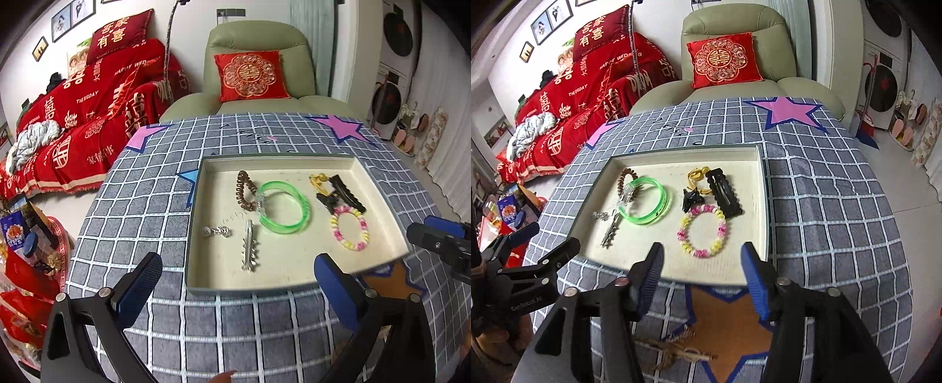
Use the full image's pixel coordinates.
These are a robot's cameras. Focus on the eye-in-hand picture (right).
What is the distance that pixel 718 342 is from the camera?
0.15 m

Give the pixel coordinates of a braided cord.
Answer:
(665, 352)

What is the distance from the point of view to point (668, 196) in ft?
0.91

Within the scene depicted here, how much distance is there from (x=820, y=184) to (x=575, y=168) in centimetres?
57.6

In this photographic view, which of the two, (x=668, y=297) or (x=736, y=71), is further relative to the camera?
(x=736, y=71)

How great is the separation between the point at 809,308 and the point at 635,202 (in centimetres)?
27.7

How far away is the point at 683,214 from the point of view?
0.828ft

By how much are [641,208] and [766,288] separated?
0.24 metres

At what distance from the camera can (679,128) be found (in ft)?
1.31

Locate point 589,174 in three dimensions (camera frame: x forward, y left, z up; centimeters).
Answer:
(37.8, 27.3, 6.5)

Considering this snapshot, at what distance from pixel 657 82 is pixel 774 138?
4.083 ft

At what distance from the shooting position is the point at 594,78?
1.15 m

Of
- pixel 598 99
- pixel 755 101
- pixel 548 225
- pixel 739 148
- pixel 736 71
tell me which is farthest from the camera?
pixel 598 99

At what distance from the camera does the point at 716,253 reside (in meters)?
0.21

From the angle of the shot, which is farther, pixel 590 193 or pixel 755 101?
pixel 755 101

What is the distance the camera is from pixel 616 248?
239mm

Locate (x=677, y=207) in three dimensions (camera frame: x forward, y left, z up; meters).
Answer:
(0.262, 0.036, -0.008)

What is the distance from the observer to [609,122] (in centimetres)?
55.9
